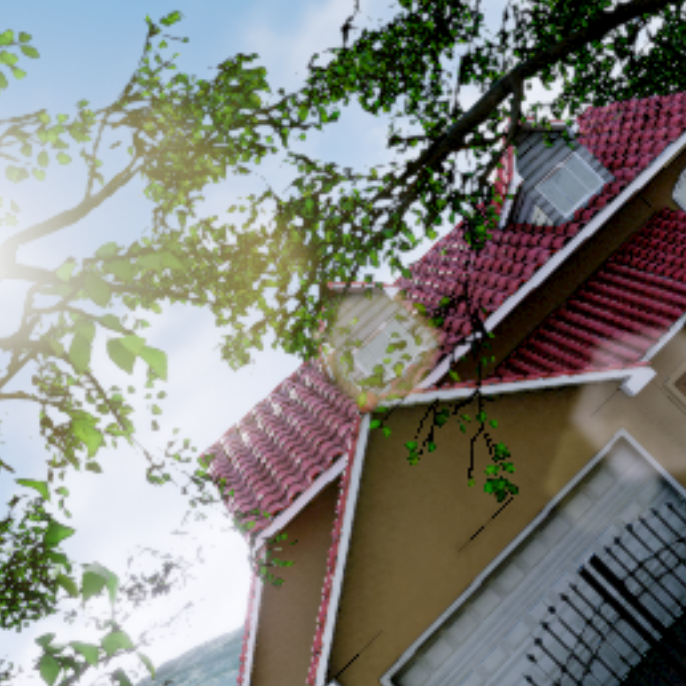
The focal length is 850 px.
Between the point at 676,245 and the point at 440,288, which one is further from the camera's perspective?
the point at 440,288

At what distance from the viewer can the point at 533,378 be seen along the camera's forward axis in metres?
12.6

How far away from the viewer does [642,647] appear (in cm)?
1190

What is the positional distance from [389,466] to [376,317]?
7194 millimetres

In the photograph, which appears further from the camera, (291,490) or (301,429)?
(301,429)

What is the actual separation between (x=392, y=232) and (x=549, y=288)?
12.4 meters

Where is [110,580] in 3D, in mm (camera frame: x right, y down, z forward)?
(-786, 849, 3182)

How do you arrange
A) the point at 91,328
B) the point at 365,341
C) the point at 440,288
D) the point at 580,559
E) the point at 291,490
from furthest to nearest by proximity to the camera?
1. the point at 440,288
2. the point at 365,341
3. the point at 291,490
4. the point at 580,559
5. the point at 91,328

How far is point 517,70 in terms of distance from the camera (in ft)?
31.5

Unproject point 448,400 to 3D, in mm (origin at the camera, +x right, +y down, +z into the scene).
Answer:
(1664, 882, 12765)

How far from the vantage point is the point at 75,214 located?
925 centimetres

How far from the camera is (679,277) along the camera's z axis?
17456 mm

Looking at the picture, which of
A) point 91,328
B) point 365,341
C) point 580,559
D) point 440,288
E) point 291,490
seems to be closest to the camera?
point 91,328

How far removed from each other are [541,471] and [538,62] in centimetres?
600

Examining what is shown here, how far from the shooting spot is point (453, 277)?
21.9 metres

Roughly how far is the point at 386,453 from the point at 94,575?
9.90 metres

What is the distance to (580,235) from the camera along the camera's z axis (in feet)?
62.4

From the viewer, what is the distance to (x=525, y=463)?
12.6 meters

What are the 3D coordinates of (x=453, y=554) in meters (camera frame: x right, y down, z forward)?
(1.69, 3.13, 12.33)

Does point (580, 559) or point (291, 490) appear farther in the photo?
point (291, 490)

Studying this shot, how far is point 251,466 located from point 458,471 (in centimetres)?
907

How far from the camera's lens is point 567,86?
10556mm

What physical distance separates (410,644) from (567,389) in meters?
4.45
